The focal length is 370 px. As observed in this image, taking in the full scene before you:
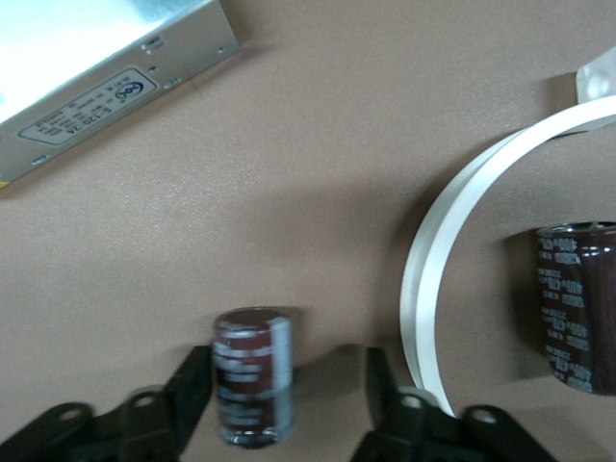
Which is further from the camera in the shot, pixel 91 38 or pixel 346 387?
pixel 346 387

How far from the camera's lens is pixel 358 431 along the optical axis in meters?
0.17

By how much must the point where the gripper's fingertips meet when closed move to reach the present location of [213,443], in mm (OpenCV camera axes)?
(-33, 31, 1)

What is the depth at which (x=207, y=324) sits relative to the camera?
16.1 centimetres

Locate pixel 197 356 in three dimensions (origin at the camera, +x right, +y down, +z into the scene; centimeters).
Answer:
(-4.4, 4.8, 14.6)

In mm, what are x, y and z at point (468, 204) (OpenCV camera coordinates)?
(56, -11, 131)

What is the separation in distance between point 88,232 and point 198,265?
0.162 ft

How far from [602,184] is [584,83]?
0.140 feet

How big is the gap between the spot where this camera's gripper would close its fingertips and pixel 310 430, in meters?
0.03

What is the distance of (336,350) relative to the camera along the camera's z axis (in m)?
0.16

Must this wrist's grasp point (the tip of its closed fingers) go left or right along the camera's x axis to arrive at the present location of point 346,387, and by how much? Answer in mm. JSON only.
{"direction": "right", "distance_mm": 26}

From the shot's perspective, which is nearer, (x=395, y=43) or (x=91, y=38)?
(x=91, y=38)

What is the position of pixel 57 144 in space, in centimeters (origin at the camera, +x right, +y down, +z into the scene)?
(-10.1, -3.6, 14.8)

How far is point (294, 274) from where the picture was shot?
160 millimetres

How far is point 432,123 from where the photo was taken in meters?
0.15

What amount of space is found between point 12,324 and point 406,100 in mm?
195

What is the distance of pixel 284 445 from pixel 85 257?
4.73 inches

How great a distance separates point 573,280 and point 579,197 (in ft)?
0.14

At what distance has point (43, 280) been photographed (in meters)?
0.16

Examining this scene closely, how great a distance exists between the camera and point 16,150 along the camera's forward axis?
13.7 centimetres

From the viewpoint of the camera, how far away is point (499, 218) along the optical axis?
158mm

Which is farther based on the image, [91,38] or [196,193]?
[196,193]

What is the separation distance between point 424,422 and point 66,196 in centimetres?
16.1

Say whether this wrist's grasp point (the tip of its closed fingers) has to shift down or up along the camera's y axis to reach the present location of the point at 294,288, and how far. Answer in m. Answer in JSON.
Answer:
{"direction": "up", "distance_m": 0.039}

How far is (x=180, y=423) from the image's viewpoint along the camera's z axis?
4.80 inches
